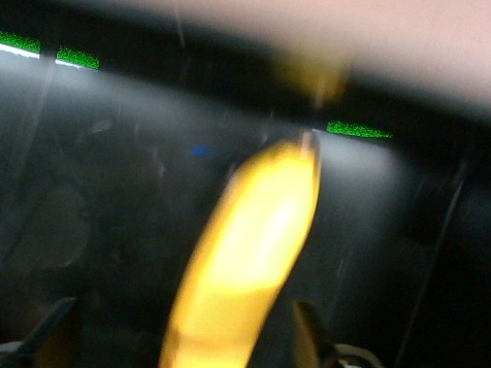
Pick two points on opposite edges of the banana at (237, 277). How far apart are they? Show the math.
Real size ≈ 3.6 cm
Opposite edges: (190, 259), (277, 293)
Apparent size = √((277 - 190)² + (293 - 259)²) = 93 px
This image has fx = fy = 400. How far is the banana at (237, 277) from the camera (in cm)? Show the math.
Distance = focal length · real size / apparent size = 400 · 3.6 / 93 = 15.5 cm
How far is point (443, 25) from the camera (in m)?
0.175
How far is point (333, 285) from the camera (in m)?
0.188
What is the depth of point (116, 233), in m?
0.187
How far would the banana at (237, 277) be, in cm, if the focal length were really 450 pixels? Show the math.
Distance = focal length · real size / apparent size = 450 · 3.6 / 93 = 17.4 cm
